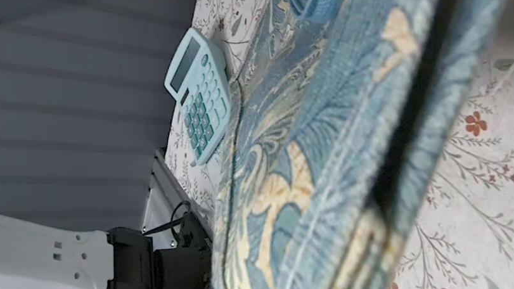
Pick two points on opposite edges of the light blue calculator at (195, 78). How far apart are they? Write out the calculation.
Real span ≈ 16.9 cm
Edge pixels: (190, 29), (205, 161)
Apparent span = √((205 - 190)² + (161 - 29)²) = 133 px
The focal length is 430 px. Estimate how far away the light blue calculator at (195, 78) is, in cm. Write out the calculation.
Depth = focal length · real span / apparent span = 430 · 16.9 / 133 = 54.6 cm
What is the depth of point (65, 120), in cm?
70.1
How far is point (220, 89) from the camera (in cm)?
54.3
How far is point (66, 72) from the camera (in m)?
0.684
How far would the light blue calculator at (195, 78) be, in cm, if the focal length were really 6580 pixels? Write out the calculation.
Depth = focal length · real span / apparent span = 6580 · 16.9 / 133 = 836.1 cm
